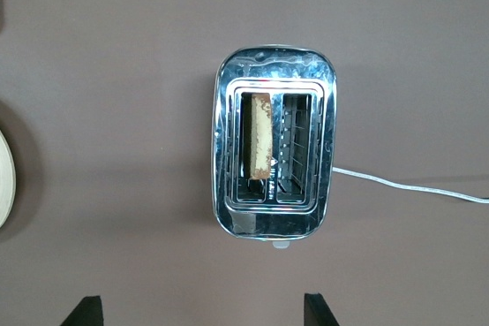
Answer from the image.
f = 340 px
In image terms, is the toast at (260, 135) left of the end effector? no
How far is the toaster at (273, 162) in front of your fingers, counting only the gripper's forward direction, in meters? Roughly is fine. around 0.28 m
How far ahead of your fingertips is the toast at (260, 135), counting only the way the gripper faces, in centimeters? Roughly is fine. around 25 cm
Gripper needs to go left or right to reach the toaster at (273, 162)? right
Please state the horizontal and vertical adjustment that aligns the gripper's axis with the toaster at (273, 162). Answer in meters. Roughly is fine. 0.07 m to the right, 0.05 m up
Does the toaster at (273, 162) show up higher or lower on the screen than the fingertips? higher
